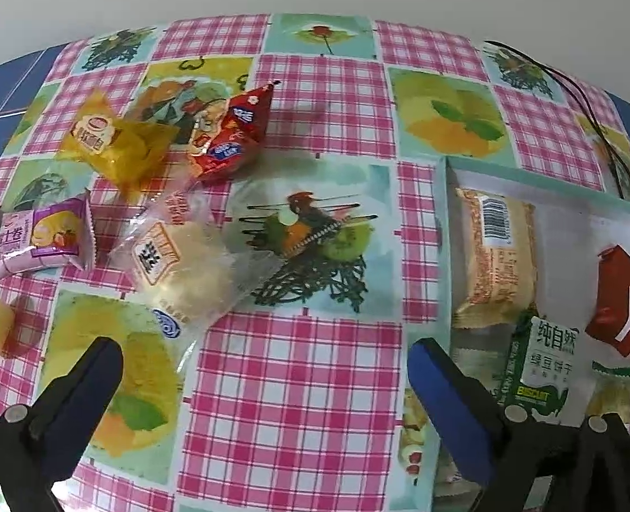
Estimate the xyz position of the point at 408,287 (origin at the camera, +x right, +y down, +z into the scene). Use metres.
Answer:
(0.062, 0.021, 0.222)

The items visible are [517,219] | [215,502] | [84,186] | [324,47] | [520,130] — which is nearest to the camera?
[215,502]

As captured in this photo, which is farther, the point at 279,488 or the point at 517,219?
the point at 517,219

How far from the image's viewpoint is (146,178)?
245 mm

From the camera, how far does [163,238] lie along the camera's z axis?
0.556ft

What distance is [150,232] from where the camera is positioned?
0.171 meters

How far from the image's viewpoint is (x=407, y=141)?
0.265 meters

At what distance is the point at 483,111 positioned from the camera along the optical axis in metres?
0.285

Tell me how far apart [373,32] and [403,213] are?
231 mm

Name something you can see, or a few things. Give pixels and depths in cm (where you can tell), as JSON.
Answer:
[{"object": "clear-wrapped pastry", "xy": [186, 272]}, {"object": "red packet", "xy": [231, 133], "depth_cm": 20.6}, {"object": "yellow packet", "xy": [116, 144], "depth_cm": 20.6}, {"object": "purple packet", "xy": [49, 239], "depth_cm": 18.5}]

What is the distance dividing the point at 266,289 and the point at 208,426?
0.310ft

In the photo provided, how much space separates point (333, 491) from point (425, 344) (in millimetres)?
128

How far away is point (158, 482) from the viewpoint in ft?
0.529

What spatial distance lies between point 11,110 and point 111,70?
0.167m

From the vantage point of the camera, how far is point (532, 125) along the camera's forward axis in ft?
0.932

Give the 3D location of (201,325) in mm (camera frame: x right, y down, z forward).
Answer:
(-61, 38, 177)

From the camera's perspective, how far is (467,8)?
31.2 cm

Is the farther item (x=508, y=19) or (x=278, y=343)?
(x=508, y=19)
